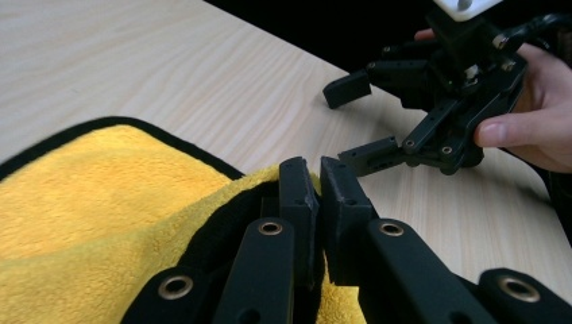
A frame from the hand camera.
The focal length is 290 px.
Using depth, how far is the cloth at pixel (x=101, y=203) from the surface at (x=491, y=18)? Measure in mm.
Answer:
~236 mm
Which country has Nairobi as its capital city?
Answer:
Kenya
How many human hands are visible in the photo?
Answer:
One hand
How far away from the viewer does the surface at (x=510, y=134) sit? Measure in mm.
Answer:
~177 mm
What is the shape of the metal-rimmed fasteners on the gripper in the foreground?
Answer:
The fasteners are round.
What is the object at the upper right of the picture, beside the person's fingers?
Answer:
It is a black mechanical gripper with jointed fingers.
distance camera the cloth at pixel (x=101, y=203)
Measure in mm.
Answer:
~146 mm
